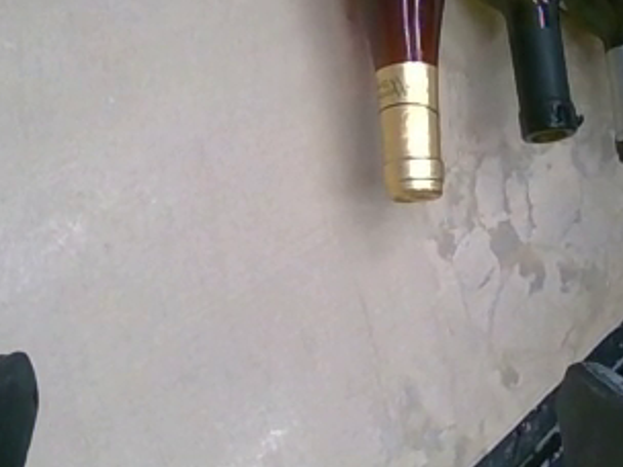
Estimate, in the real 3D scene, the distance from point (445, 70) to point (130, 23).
About 190 millimeters

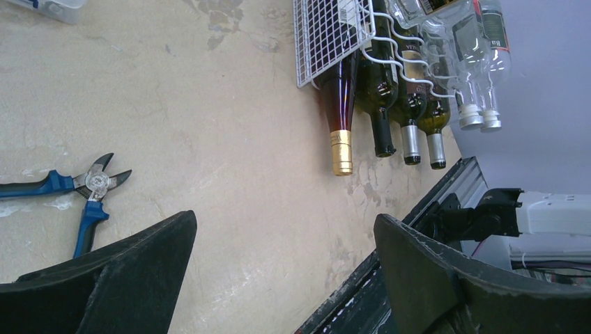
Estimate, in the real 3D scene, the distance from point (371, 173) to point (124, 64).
About 395 millimeters

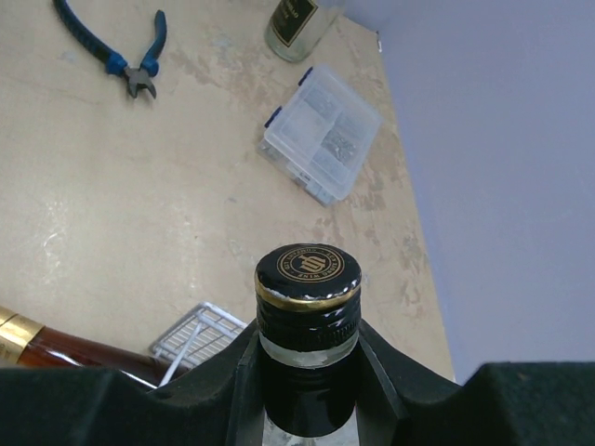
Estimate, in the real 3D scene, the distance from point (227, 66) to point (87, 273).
About 347 millimeters

